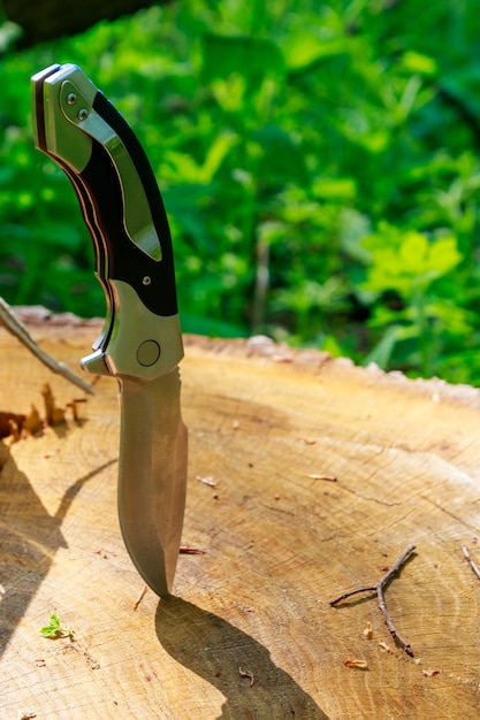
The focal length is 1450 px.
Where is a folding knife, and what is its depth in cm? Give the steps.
Location: (128, 308)
Edges: (77, 69), (169, 589)
Span in the image = sqrt((169 - 77)^2 + (589 - 69)^2) = 528 px
Physical span: about 20.2 cm
Distance from the camera = focal length * physical span / span in the image = 1450 * 20.2 / 528 = 55.5 cm
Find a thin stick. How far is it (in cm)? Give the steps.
Location: (381, 598)
Edges: (406, 548), (406, 653)
Span in the image = 653 - 548 = 105 px
Physical span: about 4.3 cm
Distance from the camera = focal length * physical span / span in the image = 1450 * 4.3 / 105 = 59.4 cm
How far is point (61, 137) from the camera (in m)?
0.505
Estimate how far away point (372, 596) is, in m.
0.591
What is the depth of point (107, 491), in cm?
65.7
